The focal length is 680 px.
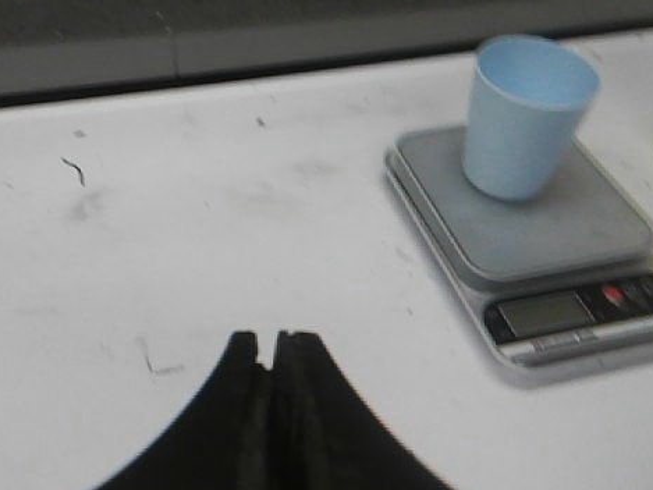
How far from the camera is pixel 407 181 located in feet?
1.602

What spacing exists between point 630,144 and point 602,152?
0.102 ft

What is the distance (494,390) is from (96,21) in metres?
0.395

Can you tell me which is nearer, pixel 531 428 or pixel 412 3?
pixel 531 428

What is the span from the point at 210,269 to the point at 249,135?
150mm

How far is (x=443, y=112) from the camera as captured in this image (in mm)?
606

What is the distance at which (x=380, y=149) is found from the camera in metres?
0.561

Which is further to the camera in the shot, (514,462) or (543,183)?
(543,183)

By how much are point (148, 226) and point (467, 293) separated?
22.1 cm

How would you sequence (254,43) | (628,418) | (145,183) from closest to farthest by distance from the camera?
(628,418) → (145,183) → (254,43)

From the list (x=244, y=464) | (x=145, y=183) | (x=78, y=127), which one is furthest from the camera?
(x=78, y=127)

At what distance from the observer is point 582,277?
17.71 inches

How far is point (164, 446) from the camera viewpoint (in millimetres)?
80

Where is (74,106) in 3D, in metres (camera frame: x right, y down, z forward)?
(-0.211, -0.116, 0.559)

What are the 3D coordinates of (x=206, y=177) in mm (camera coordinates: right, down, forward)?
(-92, -52, 516)

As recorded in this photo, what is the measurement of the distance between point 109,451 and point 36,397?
55 millimetres

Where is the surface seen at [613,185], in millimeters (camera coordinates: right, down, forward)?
(201, -42, 496)

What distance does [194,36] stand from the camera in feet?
1.856

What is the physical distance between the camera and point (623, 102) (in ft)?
2.118

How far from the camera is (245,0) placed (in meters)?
0.550

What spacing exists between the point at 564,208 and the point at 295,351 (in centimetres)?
40.0

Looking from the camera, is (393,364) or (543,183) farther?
(543,183)

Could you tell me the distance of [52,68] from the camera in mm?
543
